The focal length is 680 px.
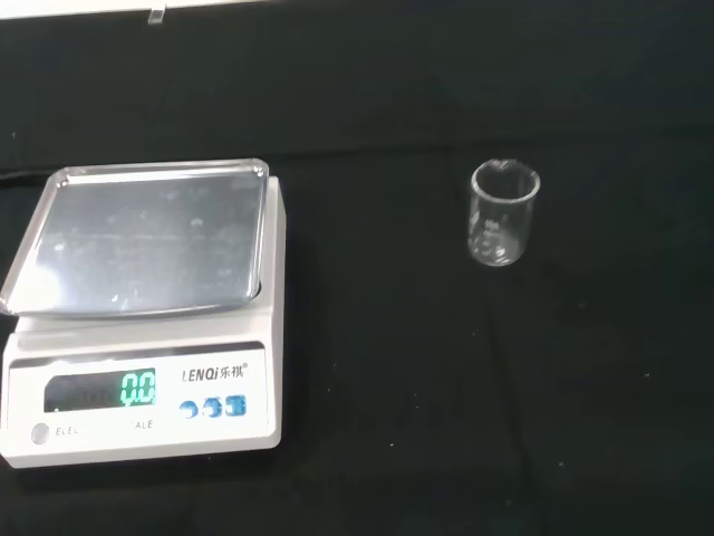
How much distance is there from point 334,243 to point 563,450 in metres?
0.264

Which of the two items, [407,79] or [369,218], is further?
[407,79]

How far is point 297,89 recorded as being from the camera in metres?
0.786

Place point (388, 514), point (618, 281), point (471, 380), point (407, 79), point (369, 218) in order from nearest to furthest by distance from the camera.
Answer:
point (388, 514), point (471, 380), point (618, 281), point (369, 218), point (407, 79)

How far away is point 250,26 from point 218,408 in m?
0.590

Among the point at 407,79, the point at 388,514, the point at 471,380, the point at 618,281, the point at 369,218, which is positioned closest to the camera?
the point at 388,514

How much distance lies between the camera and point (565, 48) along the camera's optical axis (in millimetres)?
825

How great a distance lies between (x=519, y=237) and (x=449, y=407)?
0.162 meters

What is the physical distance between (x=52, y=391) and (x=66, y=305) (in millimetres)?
60

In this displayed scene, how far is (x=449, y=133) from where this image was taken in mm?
722

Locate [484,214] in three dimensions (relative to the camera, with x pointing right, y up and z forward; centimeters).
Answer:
(10.2, 4.4, 55.9)

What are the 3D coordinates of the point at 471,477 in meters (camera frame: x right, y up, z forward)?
(0.075, -0.141, 0.464)

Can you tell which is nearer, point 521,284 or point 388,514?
point 388,514

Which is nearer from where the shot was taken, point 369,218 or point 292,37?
point 369,218

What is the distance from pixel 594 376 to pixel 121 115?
1.860 feet

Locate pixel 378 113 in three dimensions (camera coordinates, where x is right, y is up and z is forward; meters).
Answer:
(0.021, 0.172, 0.751)

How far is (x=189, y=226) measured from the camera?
1.762ft

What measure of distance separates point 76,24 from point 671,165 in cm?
75.1

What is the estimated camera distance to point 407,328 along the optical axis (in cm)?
55.0

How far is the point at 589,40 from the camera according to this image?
2.738 feet

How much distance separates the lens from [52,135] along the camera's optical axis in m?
0.744

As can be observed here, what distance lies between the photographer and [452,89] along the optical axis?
2.544 ft

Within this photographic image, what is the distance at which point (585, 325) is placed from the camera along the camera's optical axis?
546 mm
